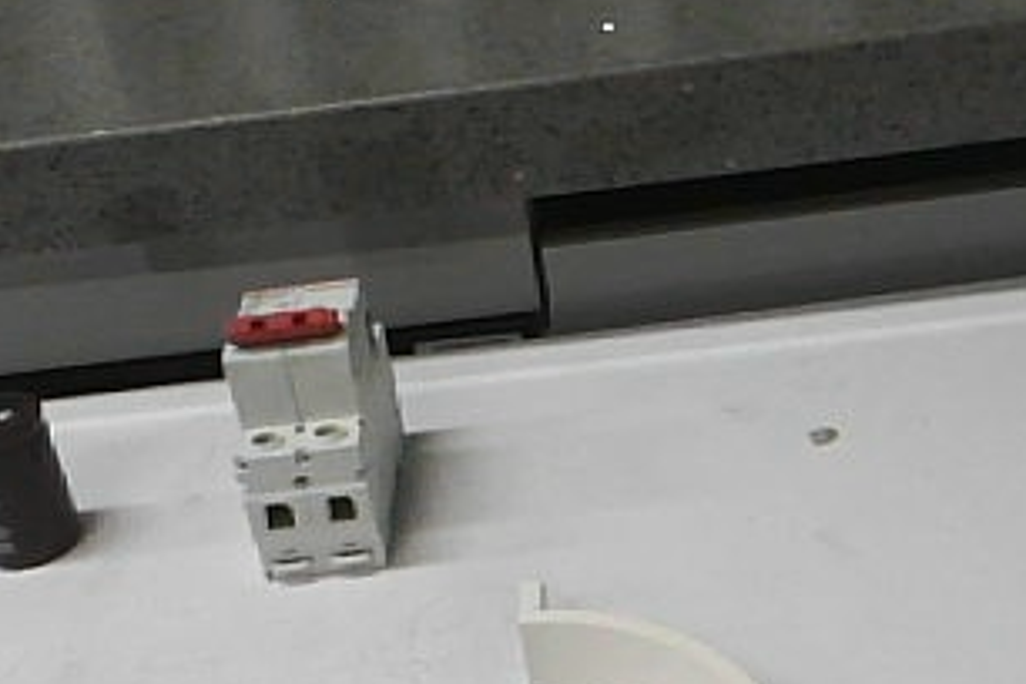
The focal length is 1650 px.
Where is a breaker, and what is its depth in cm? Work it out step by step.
Position in the image: (310, 380)
Edges: (299, 285), (333, 571)
Apparent size = sqrt((333 - 299)**2 + (571 - 285)**2) = 288 px
Actual size ~ 8.3 cm
Distance from the camera = focal length * actual size / apparent size = 1650 * 8.3 / 288 = 47.6 cm
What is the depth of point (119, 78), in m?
0.590
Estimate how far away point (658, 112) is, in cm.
53.2
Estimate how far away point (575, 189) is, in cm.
54.6
